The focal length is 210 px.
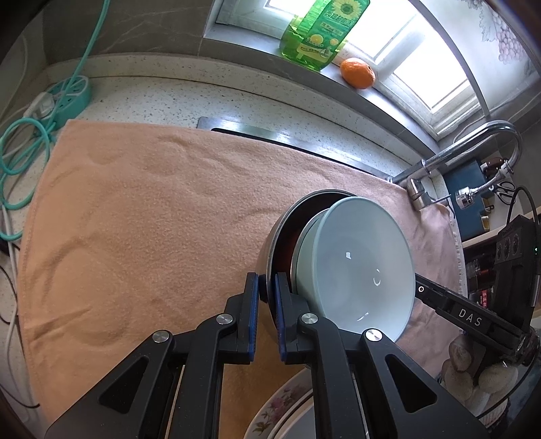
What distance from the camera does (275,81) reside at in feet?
0.99

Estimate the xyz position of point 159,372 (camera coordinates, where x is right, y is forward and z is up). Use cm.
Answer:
(-3.4, 4.8, -4.8)

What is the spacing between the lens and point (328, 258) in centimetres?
13.2

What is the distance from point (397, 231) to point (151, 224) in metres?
0.21

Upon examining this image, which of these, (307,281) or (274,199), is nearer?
(307,281)

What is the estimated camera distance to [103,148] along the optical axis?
0.530ft

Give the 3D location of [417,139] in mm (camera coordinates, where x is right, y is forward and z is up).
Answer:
(406, 418, 230)

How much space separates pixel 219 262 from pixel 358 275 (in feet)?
0.38

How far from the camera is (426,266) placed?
1.018 feet

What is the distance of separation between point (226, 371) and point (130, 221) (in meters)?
0.16

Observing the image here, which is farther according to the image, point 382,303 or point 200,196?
point 200,196

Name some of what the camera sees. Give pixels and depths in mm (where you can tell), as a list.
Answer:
- steel bowl (287, 222): 137 mm
- peach towel (135, 220): 157 mm
- pale blue bowl (358, 270): 144 mm
- teal power strip (68, 98)
- floral plate (280, 405)

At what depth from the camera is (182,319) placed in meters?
0.15

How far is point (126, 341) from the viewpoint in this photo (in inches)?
4.83

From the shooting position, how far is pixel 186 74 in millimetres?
269

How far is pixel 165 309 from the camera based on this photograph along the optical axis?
5.70 inches

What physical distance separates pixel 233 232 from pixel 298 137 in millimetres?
223
